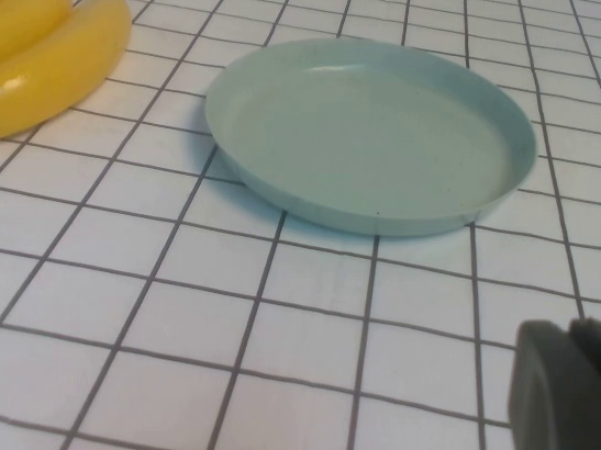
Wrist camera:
What depth does the camera see the spot at <481, 340> at?
Options: 47.1 inches | 23.4 inches | 11.6 inches
11.6 inches

the spot at <256, 55> or the spot at <2, 150> nearer to camera
Options: the spot at <256, 55> | the spot at <2, 150>
the spot at <2, 150>

Which one is more in the foreground, the spot at <515, 41> or the spot at <36, 187>?
Options: the spot at <515, 41> | the spot at <36, 187>
the spot at <36, 187>

